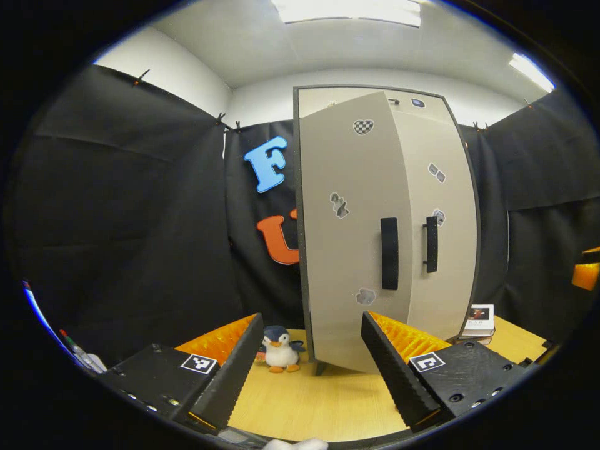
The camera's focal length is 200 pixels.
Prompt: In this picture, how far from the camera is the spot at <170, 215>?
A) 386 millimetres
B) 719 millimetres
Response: B

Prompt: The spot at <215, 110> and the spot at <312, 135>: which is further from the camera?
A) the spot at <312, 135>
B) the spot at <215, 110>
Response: B

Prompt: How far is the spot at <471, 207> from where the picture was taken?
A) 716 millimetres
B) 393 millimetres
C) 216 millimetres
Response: B

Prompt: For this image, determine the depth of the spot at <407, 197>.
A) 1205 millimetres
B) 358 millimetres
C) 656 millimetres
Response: B

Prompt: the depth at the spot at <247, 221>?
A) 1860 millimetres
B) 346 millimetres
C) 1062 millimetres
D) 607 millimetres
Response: C

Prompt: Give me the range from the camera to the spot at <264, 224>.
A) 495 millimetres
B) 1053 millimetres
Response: B

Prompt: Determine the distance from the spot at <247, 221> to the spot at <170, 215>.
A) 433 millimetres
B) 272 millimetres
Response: A

